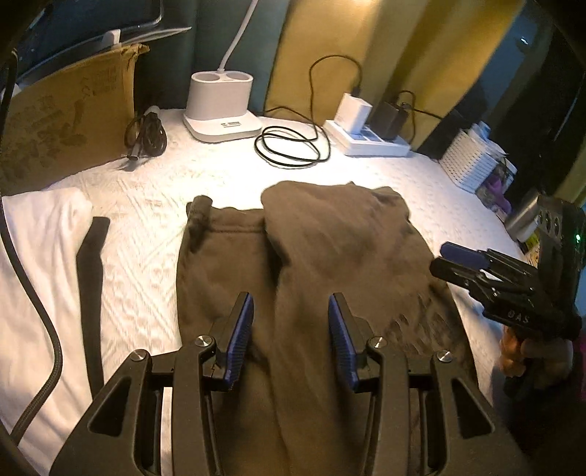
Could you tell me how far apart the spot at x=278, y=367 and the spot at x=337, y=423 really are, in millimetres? 47 mm or so.
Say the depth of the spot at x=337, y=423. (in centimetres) Around 9.1 cm.
